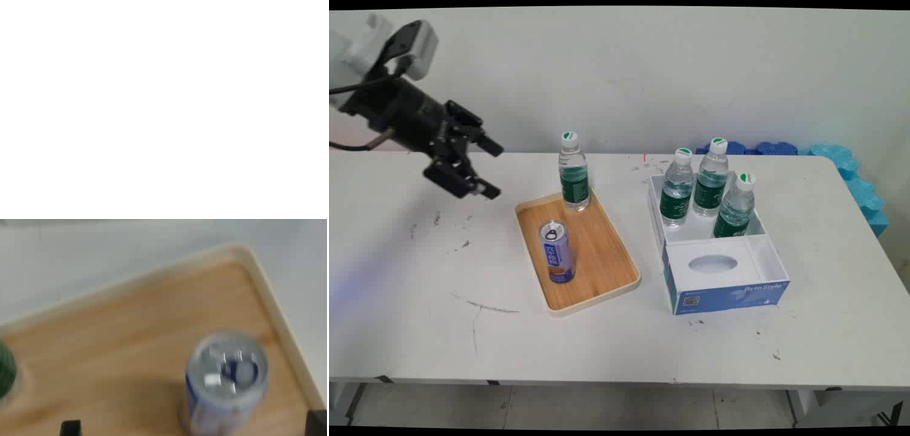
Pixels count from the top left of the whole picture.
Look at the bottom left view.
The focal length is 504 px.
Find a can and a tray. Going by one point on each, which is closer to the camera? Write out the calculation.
Can: pixel (221, 384), depth ~ 31.6 cm
Tray: pixel (117, 365), depth ~ 44.9 cm
Compare the depths: 31.6 < 44.9
Closer: can
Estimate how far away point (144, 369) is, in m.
0.445
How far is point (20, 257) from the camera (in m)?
0.500
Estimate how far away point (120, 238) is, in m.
0.495
